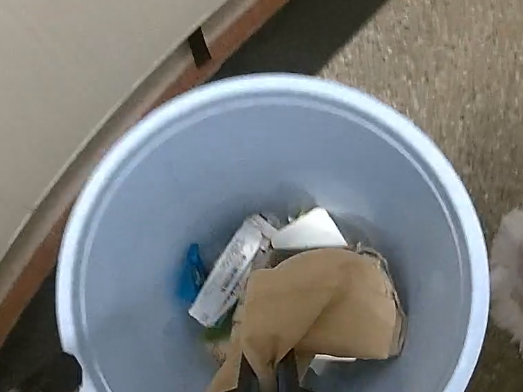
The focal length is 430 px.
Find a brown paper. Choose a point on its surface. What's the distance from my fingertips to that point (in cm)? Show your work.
Where the fingertips would meet: pixel (271, 371), depth: about 12.9 cm
Brown paper: pixel (325, 300), depth: about 12.1 cm
Ahead = object depth - fingertip depth = 12.1 - 12.9 = -0.8 cm
Right of the fingertips: about 1.5 cm
Down from the fingertips: about -2.3 cm
Distance = sqrt(ahead^2 + right^2 + down^2) = sqrt((-0.8)^2 + 1.5^2 + (-2.3)^2) = 2.9 cm
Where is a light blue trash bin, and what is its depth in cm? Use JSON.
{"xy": [278, 143], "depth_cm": 30.0}
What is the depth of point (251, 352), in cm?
11.9
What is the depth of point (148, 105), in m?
0.513
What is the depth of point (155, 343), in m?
0.332
